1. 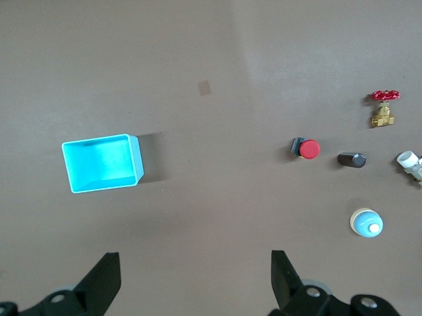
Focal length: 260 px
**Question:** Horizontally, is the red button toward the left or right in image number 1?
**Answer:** right

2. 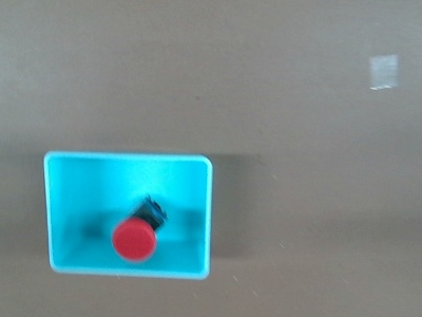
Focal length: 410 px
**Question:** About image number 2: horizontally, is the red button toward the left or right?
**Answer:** left

